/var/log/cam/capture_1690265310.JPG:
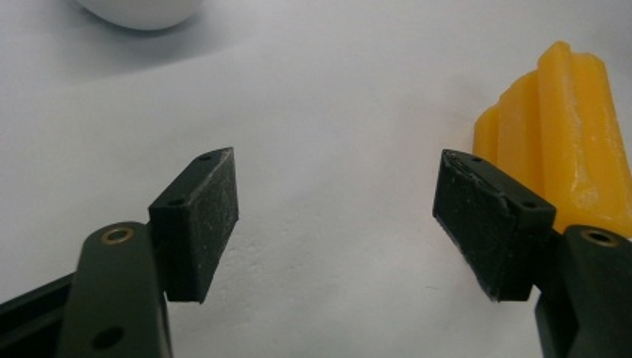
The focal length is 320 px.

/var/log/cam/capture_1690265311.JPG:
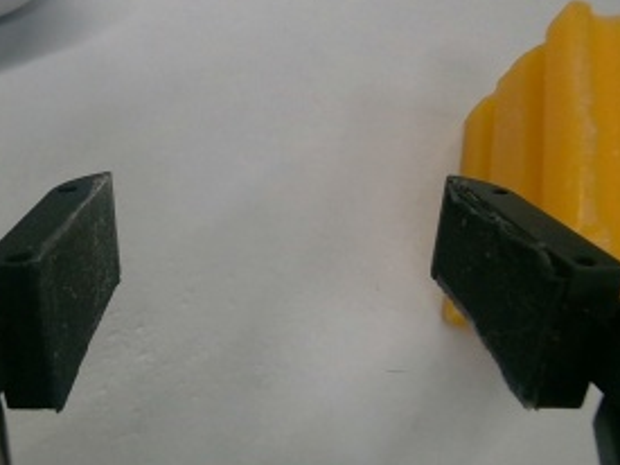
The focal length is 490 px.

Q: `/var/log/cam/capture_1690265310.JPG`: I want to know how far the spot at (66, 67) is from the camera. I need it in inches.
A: approximately 7.1 inches
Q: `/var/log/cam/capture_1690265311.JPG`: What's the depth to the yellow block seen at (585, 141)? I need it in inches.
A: approximately 6.0 inches
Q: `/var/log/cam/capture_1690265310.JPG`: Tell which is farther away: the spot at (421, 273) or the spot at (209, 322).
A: the spot at (421, 273)
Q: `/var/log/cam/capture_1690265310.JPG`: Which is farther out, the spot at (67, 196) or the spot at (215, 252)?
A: the spot at (67, 196)
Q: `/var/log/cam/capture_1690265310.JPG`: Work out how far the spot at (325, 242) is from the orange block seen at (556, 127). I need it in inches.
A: approximately 4.6 inches
